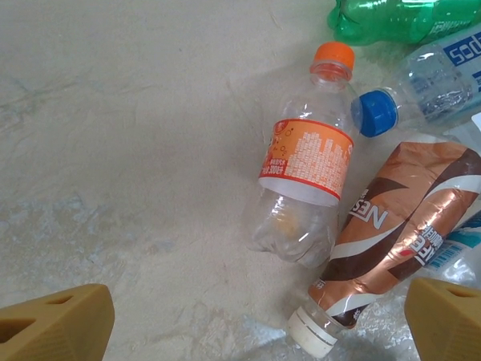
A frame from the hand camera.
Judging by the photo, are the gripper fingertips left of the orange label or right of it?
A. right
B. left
B.
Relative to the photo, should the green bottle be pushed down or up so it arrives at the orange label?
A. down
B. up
A.
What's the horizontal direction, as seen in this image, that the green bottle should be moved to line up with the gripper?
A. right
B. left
B.
